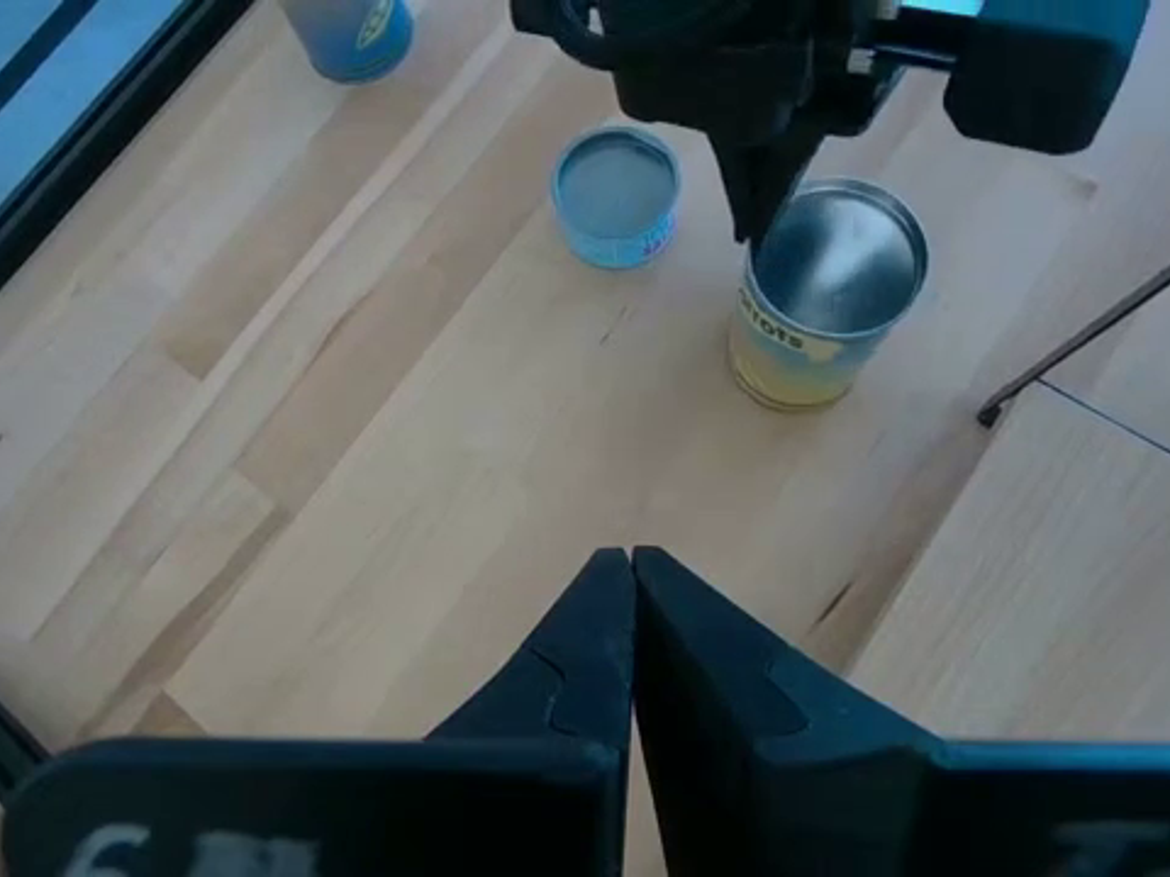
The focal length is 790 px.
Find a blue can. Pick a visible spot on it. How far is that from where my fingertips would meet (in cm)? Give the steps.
Where the fingertips would meet: at (620, 583), depth ≈ 11.0 cm
Blue can: at (617, 198), depth ≈ 40.2 cm
Ahead = object depth - fingertip depth = 40.2 - 11.0 = 29.2 cm
Right of the fingertips ≈ 2.6 cm
Down from the fingertips ≈ -14.5 cm
Total distance = sqrt(ahead^2 + right^2 + down^2) = sqrt(29.2^2 + 2.6^2 + (-14.5)^2) = 32.7 cm
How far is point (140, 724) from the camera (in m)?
0.39
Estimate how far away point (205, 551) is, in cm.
40.9
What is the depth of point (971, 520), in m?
0.32
